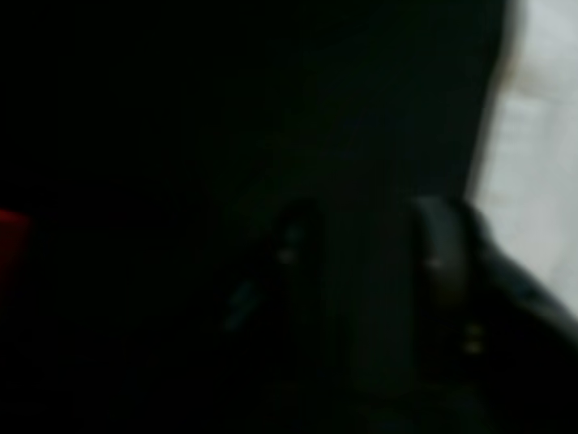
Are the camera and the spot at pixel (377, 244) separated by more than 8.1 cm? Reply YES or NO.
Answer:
YES
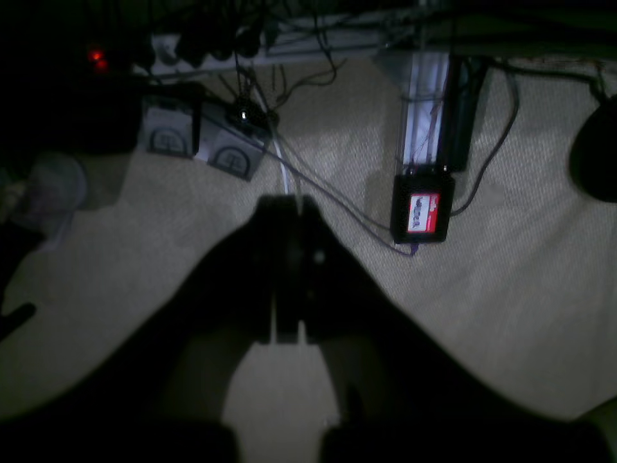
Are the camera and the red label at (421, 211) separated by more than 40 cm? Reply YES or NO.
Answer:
YES
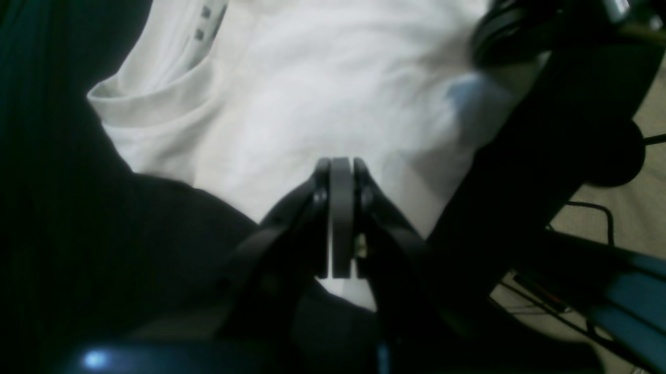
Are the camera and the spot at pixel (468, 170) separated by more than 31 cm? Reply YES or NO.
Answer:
NO
